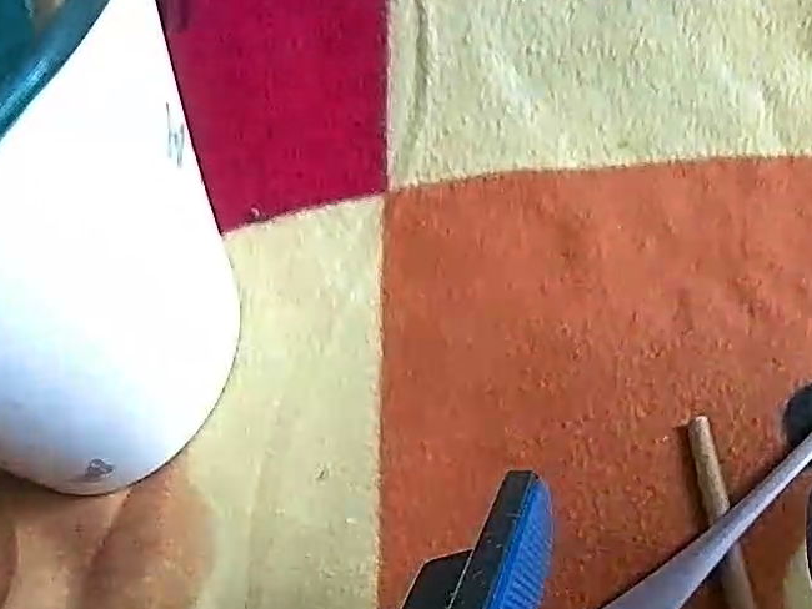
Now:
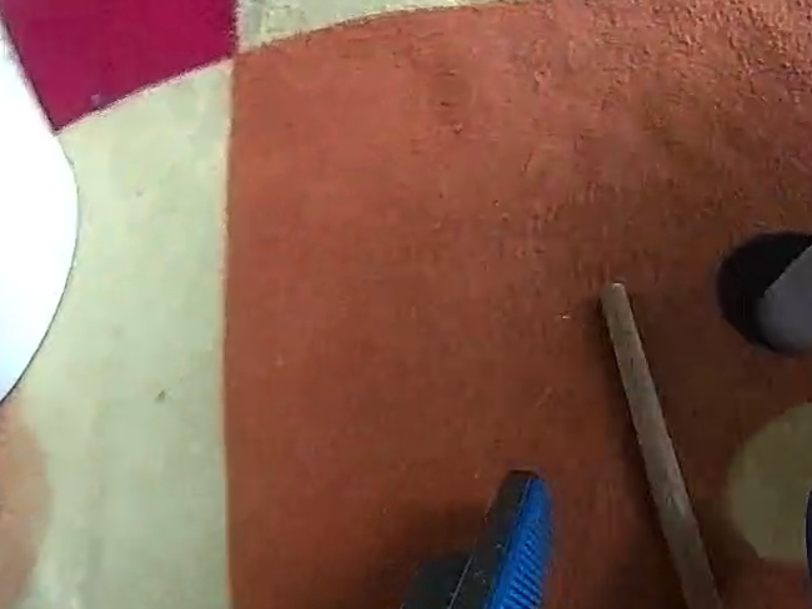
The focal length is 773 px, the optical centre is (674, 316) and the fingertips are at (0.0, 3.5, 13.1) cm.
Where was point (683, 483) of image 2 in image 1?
[746, 574]
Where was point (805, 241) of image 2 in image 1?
out of view
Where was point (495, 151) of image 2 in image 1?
[607, 298]
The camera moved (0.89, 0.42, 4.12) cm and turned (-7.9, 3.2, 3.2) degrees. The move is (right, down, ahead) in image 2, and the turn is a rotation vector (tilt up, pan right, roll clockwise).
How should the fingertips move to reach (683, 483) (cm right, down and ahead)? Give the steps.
Match in image 1: (746, 574)
Lens distortion: too large to triangulate
Depth ≈ 14.0 cm
Right of the camera = (x − centre x) × depth ÷ focal length = (683 − 674) × 14.0 ÷ 773 = 0.2 cm
Down from the camera = (y − centre y) × depth ÷ focal length = (483 − 316) × 14.0 ÷ 773 = 3.0 cm
From the fingertips = (right, down, depth) − fingertips = (0.2, 3.0, 14.0) − (0.0, 3.5, 13.1) = (0.2, -0.5, 0.9) cm
Is that point where the fingertips would close? maybe
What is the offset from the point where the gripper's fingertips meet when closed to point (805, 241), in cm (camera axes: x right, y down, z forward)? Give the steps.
Match in image 1: out of view, so can't triangulate
Depth ≈ 16.6 cm
Right of the camera = (x − centre x) × depth ÷ focal length = (805 − 674) × 16.6 ÷ 773 = 2.8 cm
Down from the camera = (y − centre y) × depth ÷ focal length = (241 − 316) × 16.6 ÷ 773 = -1.6 cm
From the fingertips = (right, down, depth) − fingertips = (2.8, -1.6, 16.6) − (0.0, 3.5, 13.1) = (2.8, -5.1, 3.5) cm
Is that point where the fingertips would close? no
